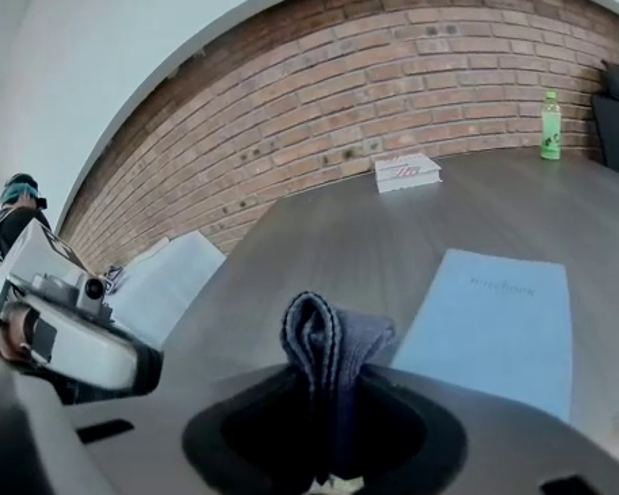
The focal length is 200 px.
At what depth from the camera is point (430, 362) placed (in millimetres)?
140

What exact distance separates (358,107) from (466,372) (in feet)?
2.506

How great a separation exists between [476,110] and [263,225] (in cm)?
82.7

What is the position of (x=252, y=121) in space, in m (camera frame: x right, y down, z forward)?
(-0.219, -0.479, 0.712)

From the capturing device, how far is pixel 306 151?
737 mm

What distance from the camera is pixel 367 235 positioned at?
363mm

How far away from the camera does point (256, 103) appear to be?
67.3 cm

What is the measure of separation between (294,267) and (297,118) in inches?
23.37

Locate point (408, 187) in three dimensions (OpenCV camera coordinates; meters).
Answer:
(0.252, -0.158, 0.486)

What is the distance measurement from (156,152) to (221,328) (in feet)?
3.347

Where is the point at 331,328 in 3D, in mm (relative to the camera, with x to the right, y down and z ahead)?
(10, 40, 94)

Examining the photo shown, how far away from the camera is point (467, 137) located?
1.858 feet

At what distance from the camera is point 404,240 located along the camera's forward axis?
1.013ft

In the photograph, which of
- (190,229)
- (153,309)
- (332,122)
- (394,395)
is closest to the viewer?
(394,395)

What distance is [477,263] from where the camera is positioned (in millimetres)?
199

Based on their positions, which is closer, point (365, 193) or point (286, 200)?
point (365, 193)

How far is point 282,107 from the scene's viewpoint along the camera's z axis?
0.667 meters

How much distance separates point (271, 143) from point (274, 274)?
59.3 cm

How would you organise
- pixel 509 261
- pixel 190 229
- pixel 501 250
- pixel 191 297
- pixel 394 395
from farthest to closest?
pixel 190 229
pixel 191 297
pixel 501 250
pixel 509 261
pixel 394 395

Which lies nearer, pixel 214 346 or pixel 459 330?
pixel 459 330

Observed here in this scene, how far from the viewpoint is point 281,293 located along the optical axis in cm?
31.1

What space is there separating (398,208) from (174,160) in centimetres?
100.1

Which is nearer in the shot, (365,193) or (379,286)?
(379,286)
